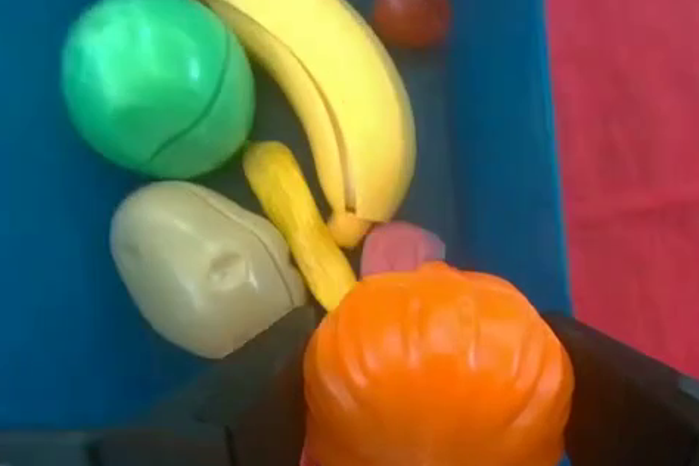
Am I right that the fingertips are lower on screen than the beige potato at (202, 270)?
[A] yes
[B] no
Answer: [A]
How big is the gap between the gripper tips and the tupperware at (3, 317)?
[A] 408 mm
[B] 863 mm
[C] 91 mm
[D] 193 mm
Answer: [C]
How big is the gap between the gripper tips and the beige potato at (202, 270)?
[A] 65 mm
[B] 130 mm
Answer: [A]
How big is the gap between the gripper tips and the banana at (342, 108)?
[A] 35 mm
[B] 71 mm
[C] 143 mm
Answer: [B]
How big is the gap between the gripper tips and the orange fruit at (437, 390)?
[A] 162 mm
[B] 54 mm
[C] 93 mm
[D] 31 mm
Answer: [D]
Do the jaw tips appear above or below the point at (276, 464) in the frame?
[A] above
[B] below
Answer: [A]
